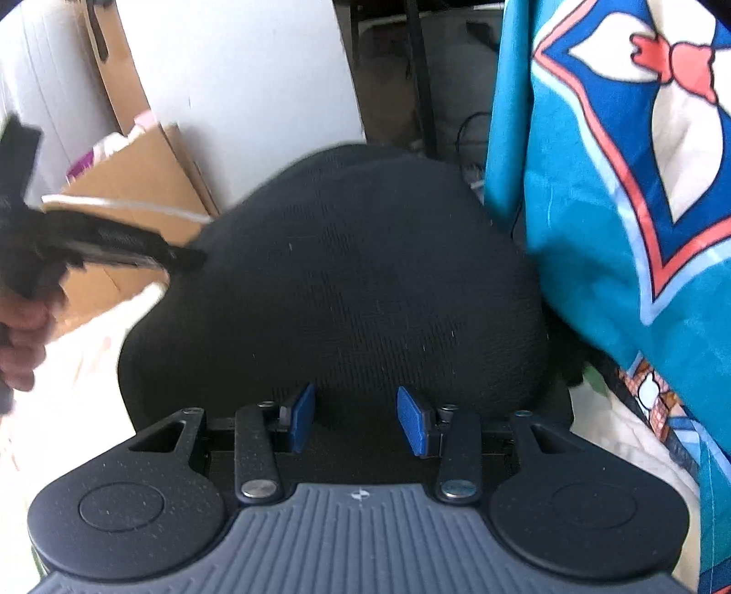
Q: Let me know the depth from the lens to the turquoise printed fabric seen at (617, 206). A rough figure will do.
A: 0.12 m
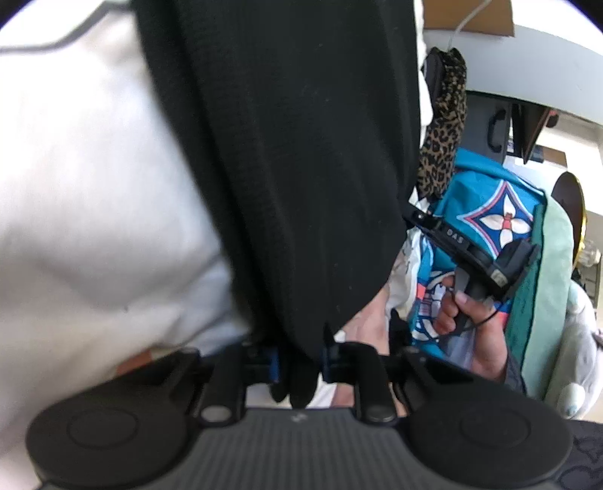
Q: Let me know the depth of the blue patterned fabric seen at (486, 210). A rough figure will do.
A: 0.53 m
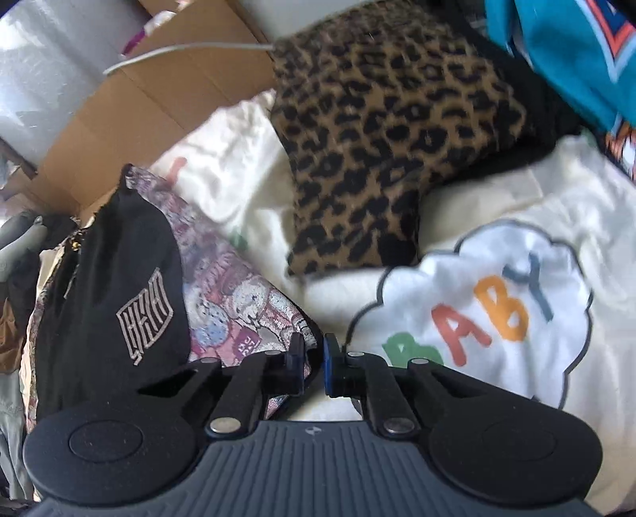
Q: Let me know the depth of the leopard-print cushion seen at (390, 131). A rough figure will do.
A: 0.19 m
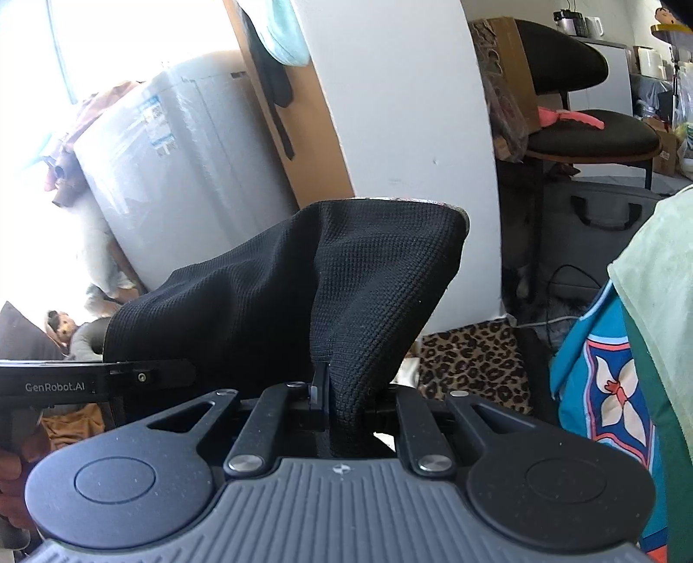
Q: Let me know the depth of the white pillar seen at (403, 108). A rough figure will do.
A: 0.42 m
